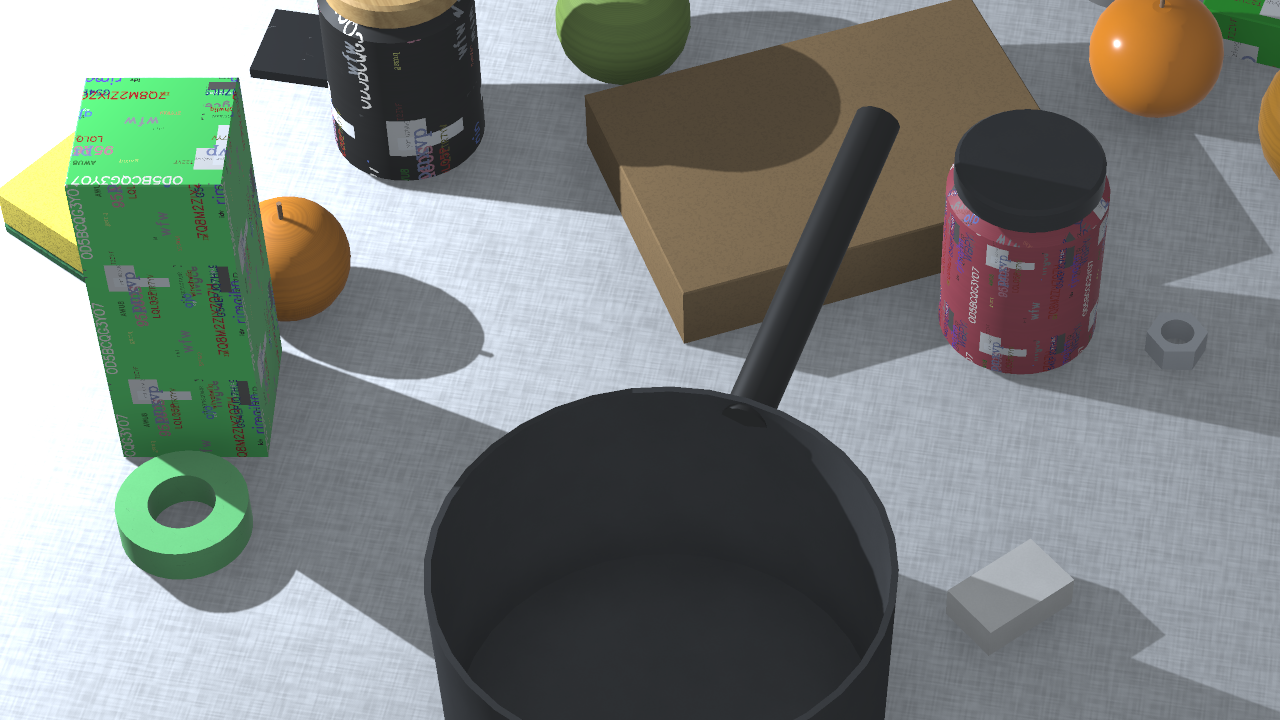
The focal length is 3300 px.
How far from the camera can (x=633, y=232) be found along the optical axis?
1668 millimetres

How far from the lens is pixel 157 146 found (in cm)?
146.2

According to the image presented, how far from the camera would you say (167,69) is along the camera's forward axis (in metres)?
1.77

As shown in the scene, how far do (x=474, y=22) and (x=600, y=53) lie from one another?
0.264ft

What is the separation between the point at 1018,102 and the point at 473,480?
0.41 metres

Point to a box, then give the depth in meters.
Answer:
(772, 145), 1.664 meters

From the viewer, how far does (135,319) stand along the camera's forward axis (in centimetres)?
151.1

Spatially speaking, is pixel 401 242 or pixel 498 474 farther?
pixel 401 242

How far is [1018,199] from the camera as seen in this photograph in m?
1.53

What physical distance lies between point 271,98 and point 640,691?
1.443 feet

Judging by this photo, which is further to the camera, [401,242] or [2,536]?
[401,242]

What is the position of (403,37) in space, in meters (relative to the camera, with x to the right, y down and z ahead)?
(-0.117, -0.159, 1.626)

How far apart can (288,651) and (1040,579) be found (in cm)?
34.4

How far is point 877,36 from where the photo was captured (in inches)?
67.56

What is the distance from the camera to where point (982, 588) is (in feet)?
4.91

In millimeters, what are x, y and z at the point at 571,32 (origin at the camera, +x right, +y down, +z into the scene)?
(-36, -170, 1714)

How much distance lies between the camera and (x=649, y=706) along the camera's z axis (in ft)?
4.84

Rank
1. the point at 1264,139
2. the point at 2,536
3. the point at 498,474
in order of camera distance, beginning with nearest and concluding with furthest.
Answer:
the point at 498,474
the point at 2,536
the point at 1264,139
